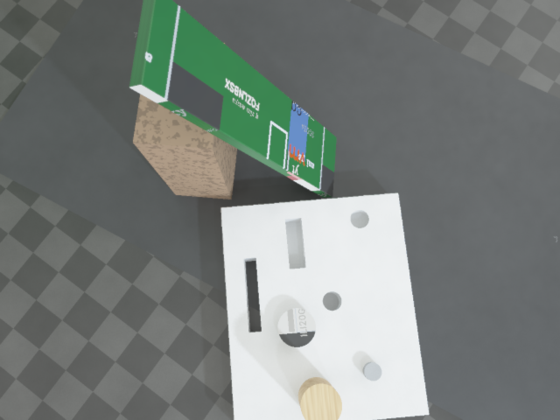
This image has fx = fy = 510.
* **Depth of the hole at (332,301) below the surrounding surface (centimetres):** 2 centimetres
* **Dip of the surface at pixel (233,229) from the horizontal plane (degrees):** 0 deg
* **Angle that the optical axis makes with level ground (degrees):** 78 deg
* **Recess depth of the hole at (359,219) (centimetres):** 1 centimetre
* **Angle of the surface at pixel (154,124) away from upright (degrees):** 90 deg
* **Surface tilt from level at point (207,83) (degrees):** 59 deg
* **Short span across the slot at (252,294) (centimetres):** 1 centimetre
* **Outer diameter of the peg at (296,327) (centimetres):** 3 centimetres
